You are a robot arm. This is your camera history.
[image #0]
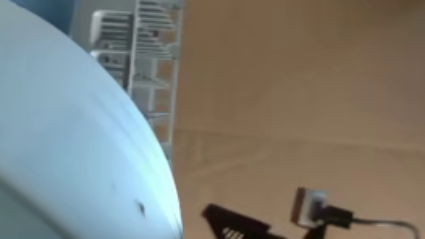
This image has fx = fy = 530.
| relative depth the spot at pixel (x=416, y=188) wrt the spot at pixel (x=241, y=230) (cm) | 57.9 |
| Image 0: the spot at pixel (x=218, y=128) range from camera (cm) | 111.9 |
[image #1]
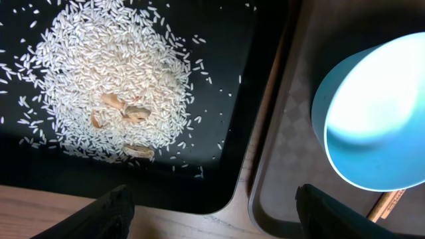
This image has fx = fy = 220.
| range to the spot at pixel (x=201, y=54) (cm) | 17.7 |
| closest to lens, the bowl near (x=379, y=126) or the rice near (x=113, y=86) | rice |
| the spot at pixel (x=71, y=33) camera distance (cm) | 16.7 |
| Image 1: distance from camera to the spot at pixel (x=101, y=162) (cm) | 20.1 |
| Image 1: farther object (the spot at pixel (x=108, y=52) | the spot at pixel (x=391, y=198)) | spot at pixel (x=391, y=198) |
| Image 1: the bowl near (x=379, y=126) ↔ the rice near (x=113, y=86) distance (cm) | 24.6 |
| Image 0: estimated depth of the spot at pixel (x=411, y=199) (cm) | 110.4 |
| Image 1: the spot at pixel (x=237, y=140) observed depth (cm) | 18.7 |
